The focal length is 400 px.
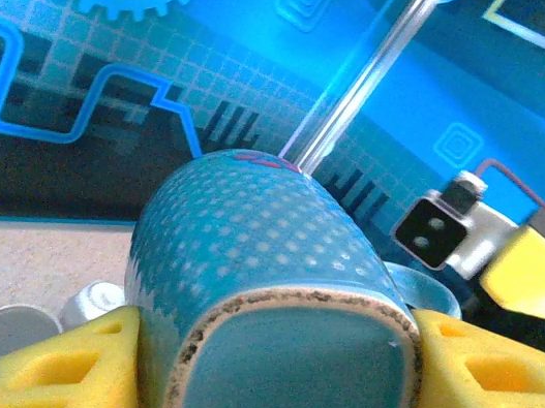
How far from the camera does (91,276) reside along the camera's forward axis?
0.638 meters

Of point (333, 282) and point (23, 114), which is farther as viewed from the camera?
point (23, 114)

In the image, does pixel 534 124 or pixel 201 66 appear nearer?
pixel 201 66

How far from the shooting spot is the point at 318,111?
923 millimetres

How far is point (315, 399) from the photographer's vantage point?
0.247ft

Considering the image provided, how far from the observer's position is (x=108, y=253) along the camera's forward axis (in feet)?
2.292

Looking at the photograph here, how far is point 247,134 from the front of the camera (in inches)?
33.37

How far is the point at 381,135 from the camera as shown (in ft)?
2.952

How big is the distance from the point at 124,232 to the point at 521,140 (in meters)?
0.756

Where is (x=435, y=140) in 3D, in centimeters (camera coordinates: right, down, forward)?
(33.7, -13.1, 82.3)

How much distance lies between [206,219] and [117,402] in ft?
0.125

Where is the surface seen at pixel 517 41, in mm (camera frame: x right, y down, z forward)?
(459, -304, 733)

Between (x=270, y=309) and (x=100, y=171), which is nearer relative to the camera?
(x=270, y=309)

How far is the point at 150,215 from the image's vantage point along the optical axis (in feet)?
0.370

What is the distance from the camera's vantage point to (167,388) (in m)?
0.068

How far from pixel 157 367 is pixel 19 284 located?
588 millimetres

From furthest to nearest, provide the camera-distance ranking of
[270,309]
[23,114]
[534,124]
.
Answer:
[534,124], [23,114], [270,309]

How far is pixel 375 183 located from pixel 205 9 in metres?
0.514

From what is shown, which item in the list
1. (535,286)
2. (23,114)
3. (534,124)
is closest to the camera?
(535,286)

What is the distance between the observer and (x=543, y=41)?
0.707 metres

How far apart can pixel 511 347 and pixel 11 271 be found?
64.1 centimetres

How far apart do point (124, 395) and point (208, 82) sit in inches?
26.72

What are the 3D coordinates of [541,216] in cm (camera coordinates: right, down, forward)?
(13.8, 0.6, 20.4)
